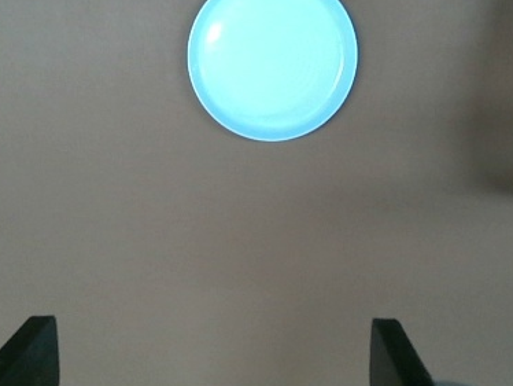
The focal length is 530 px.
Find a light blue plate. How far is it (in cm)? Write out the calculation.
Location: (272, 44)
Edges: (188, 55), (357, 55)
Size in pixels = 357 − 188 = 169 px
True size ≈ 18.6 cm
Depth = focal length × true size / size in pixels = 530 × 18.6 / 169 = 58.3 cm
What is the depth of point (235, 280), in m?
0.648
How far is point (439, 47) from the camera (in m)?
0.594
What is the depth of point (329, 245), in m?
0.636
